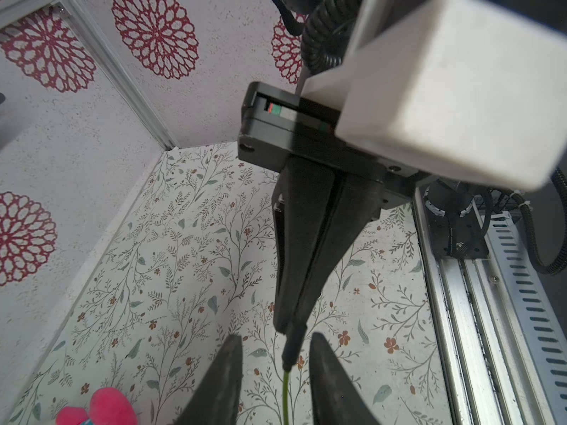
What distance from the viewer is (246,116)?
0.106m

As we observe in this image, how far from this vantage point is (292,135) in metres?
0.105

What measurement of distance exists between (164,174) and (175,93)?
22.9 centimetres

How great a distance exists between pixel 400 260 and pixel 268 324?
238mm

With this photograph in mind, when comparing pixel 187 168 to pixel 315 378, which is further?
pixel 187 168

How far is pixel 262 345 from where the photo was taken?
0.379m

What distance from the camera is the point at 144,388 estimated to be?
39.4cm

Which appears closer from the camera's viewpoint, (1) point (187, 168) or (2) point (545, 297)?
(2) point (545, 297)

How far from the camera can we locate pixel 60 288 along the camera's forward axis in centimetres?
52.7

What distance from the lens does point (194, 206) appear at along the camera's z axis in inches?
23.99

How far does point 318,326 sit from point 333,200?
31.2 centimetres

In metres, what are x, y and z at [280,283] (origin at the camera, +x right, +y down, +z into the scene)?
(-0.002, 0.036, 0.131)

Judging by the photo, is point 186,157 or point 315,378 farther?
point 186,157

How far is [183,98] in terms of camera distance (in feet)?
2.343

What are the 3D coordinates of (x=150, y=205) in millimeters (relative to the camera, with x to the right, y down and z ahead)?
(-370, -18, 659)

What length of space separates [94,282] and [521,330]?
78.6 centimetres

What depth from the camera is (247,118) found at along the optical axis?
106 millimetres

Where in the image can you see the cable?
(284, 390)
